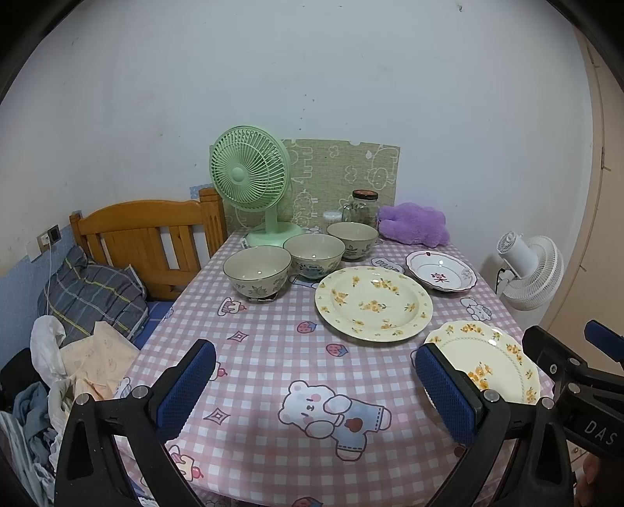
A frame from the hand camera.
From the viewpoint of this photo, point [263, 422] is 9 inches away.
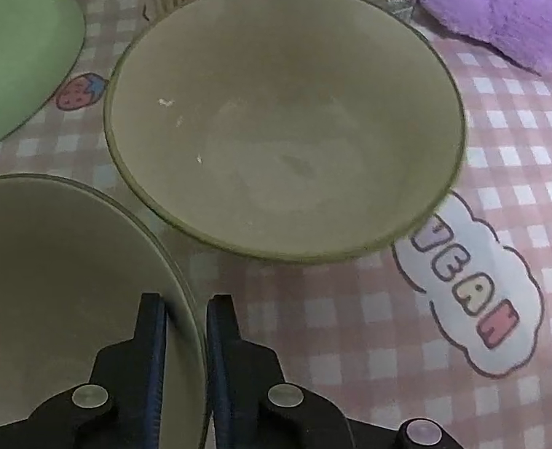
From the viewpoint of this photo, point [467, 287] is 7 inches away.
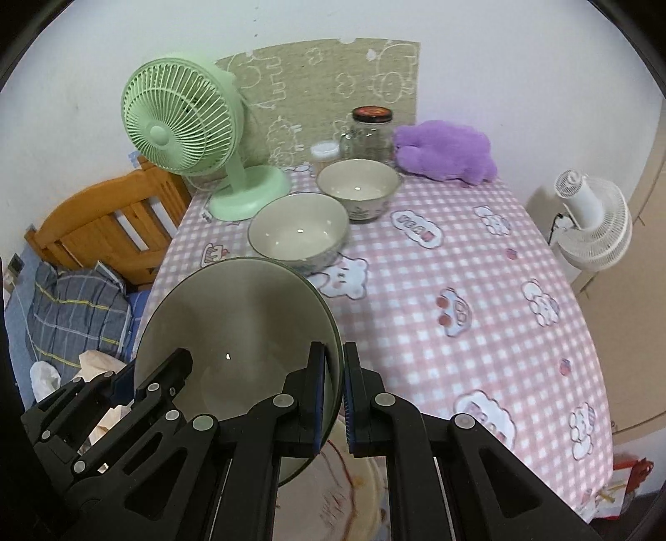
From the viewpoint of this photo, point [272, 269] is 5 inches away.
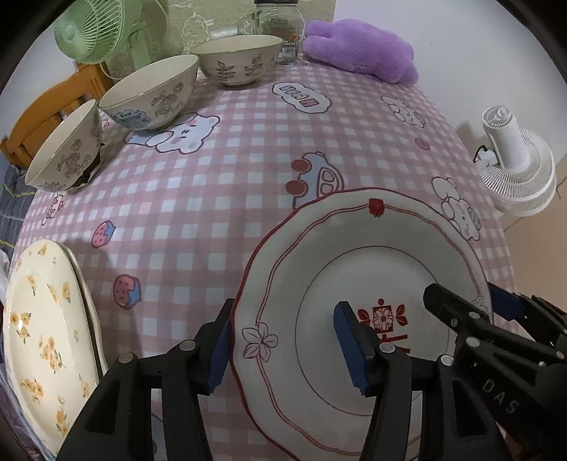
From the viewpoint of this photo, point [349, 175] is 7 inches away.
